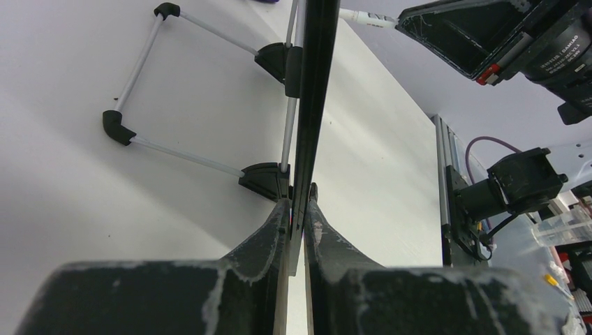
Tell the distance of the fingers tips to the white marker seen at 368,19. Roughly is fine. 8 inches
